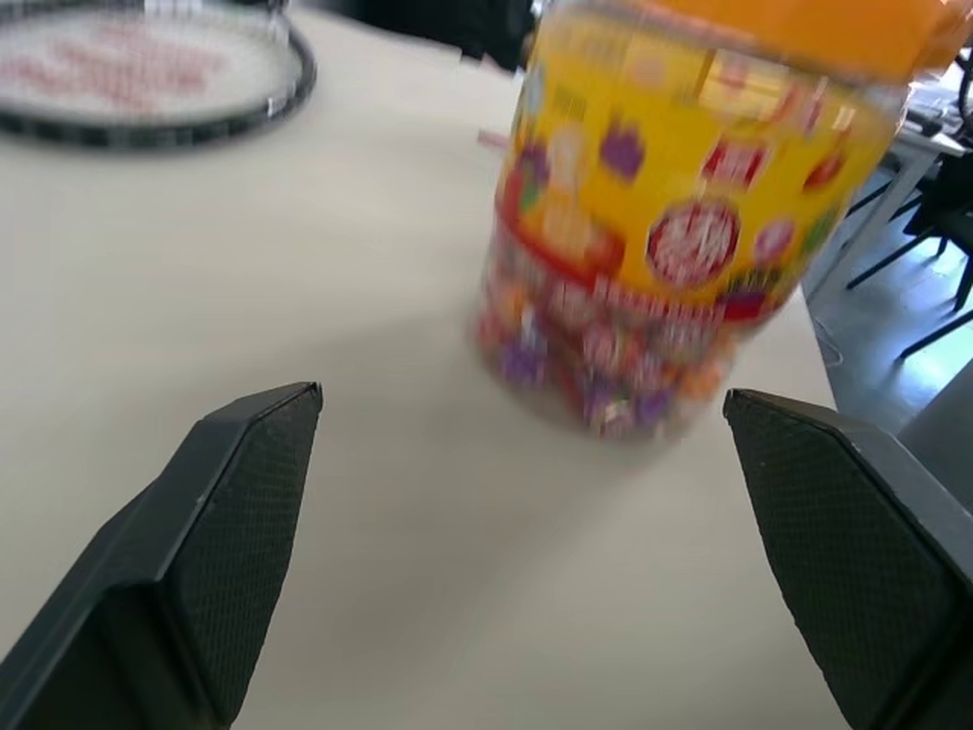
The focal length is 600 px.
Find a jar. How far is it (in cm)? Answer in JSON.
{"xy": [687, 160], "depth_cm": 18.4}
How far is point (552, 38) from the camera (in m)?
0.20
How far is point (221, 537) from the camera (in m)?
0.06
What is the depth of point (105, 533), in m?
0.06
